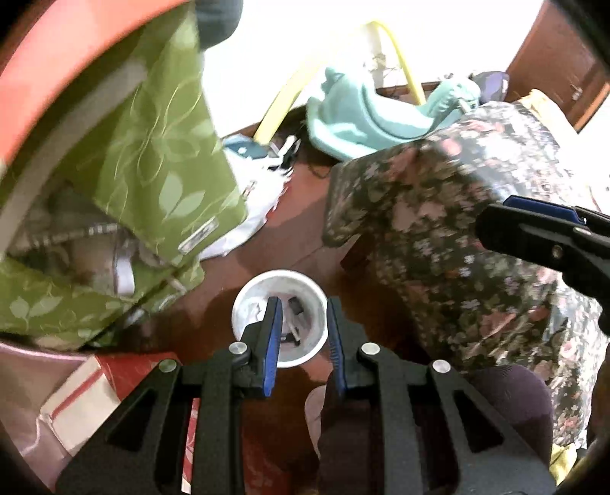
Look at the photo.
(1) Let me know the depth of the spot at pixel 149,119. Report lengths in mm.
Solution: 122 mm
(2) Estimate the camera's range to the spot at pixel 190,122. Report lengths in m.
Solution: 0.156 m
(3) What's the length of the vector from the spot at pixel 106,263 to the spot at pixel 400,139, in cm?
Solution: 85.8 cm
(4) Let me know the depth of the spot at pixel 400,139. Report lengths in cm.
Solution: 70.8 cm
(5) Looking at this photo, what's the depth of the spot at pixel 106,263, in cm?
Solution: 21.5 cm
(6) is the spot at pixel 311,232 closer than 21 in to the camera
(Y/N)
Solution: N
